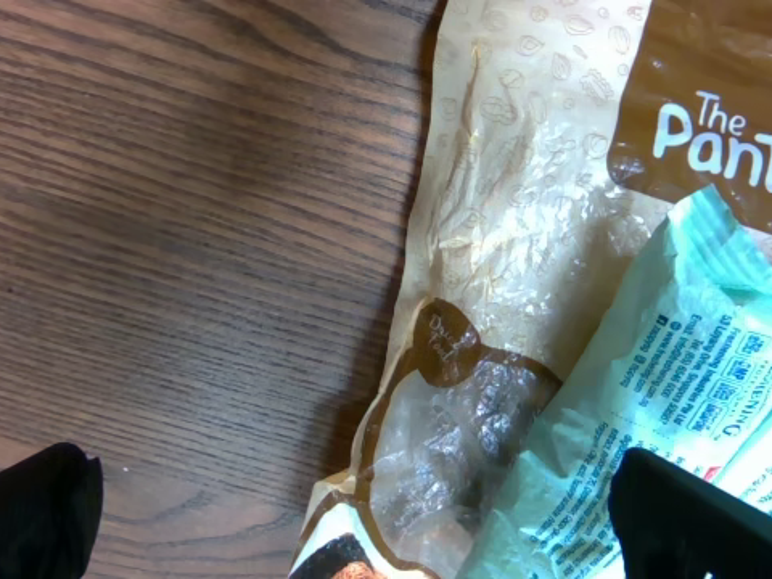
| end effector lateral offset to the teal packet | right 6.7 centimetres |
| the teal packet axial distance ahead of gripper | 0.7 centimetres |
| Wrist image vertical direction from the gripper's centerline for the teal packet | up |
